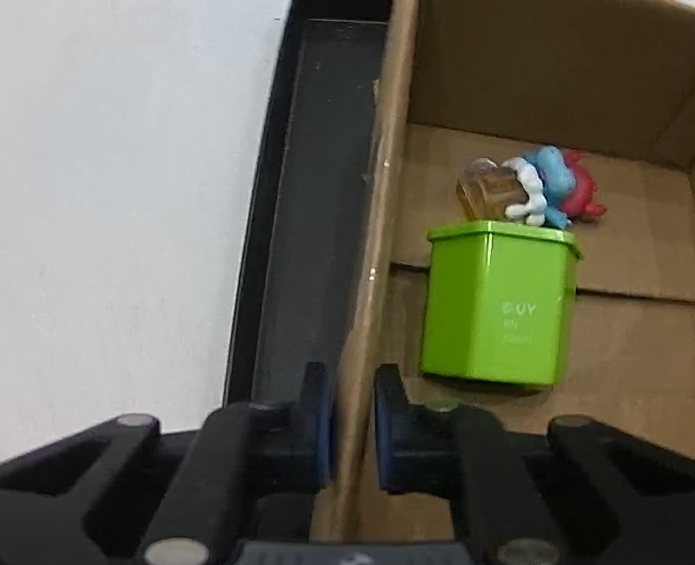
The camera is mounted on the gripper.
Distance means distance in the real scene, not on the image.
distance the point at (600, 280) to the point at (257, 550) ... 19 centimetres.
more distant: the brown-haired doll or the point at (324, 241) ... No brown-haired doll in view.
